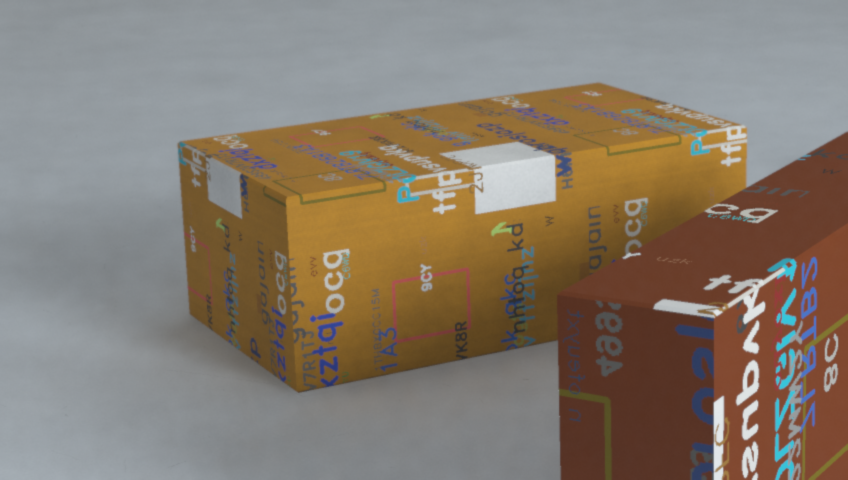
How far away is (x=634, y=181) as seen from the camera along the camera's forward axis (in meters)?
0.660

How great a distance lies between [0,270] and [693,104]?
39.0 centimetres

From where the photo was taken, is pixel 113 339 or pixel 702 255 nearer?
pixel 702 255

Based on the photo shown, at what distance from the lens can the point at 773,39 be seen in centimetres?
117.4

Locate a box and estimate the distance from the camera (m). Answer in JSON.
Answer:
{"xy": [434, 223], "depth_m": 0.630}

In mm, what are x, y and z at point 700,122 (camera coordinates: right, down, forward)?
(93, -40, 683)

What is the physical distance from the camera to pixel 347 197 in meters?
0.614

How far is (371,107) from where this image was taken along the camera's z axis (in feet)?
3.381

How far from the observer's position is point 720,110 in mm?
993

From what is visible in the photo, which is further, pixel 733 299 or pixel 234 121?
pixel 234 121

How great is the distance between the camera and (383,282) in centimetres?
62.6

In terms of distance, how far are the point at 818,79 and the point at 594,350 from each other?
64.9cm

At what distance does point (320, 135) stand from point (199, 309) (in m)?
0.073

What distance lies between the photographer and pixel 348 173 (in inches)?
24.85

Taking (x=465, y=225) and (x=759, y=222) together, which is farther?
(x=465, y=225)

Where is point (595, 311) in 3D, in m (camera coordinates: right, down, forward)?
(0.037, 0.015, 0.437)

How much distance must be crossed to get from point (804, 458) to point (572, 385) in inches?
2.69

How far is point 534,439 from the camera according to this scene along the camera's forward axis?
0.577 meters
